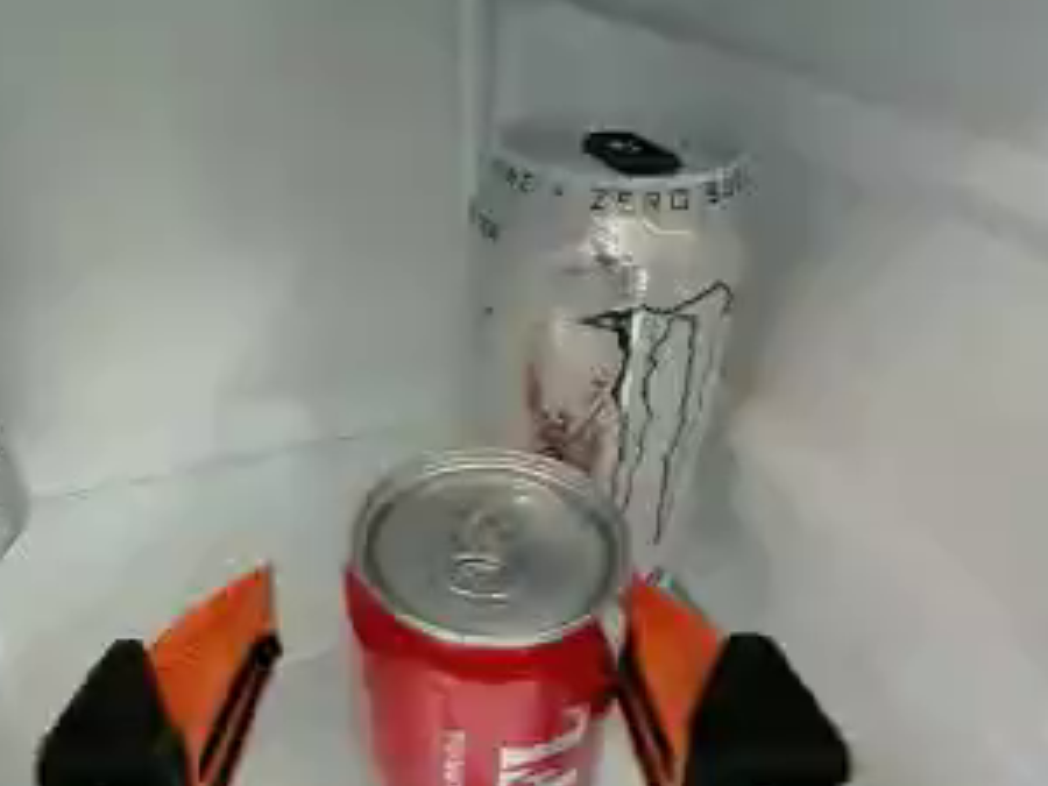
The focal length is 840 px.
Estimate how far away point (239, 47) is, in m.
0.289
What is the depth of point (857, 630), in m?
0.209
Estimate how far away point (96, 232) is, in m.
0.303
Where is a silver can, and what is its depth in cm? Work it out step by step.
Location: (648, 330)
Edges: (479, 329), (725, 360)
Size in the image = √((725 - 479)² + (360 - 329)²) = 248 px
Real size ≈ 5.7 cm
Distance from the camera = focal length × real size / size in the image = 840 × 5.7 / 248 = 19.3 cm
